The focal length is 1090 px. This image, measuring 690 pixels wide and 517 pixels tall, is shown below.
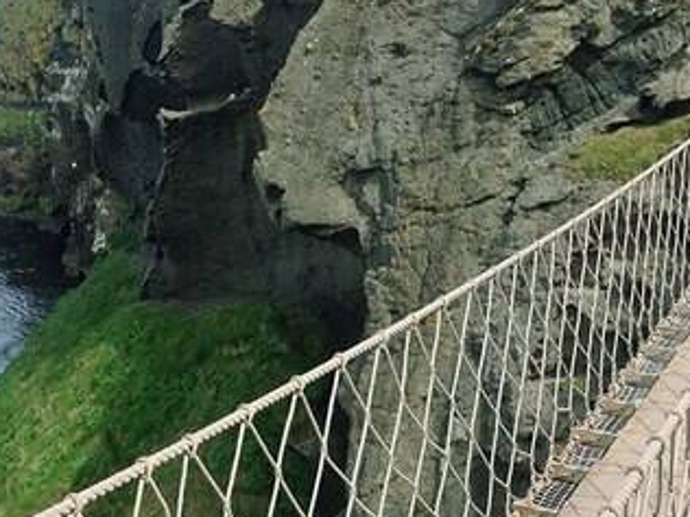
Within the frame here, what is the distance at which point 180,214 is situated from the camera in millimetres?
18285

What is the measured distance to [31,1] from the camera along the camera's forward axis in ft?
158

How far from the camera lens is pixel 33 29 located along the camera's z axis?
157 ft

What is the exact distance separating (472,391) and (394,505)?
128 centimetres

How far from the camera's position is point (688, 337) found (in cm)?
715

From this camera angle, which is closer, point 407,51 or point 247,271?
point 407,51

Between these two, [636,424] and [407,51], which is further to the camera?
[407,51]

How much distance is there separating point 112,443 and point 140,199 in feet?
35.4

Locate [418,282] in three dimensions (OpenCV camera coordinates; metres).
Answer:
(0.74, 0.25, 11.19)

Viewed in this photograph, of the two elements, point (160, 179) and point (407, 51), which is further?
point (160, 179)

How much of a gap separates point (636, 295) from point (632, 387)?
11.2 feet

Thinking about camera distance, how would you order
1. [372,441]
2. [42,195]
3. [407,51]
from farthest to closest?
[42,195]
[407,51]
[372,441]

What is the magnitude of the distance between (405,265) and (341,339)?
10.5 ft

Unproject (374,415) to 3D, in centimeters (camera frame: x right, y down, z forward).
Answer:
(28, 153, 1059)

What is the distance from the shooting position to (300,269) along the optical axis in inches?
596

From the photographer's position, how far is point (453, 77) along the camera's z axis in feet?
39.9

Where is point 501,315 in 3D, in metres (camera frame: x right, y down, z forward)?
(1.47, 0.54, 10.44)

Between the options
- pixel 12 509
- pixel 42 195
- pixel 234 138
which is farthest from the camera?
pixel 42 195

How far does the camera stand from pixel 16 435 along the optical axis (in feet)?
56.1

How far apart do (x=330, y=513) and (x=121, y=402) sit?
17.2ft

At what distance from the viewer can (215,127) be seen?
17.9 m

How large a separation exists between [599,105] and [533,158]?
3.16ft

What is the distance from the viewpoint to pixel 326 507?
11.9 metres
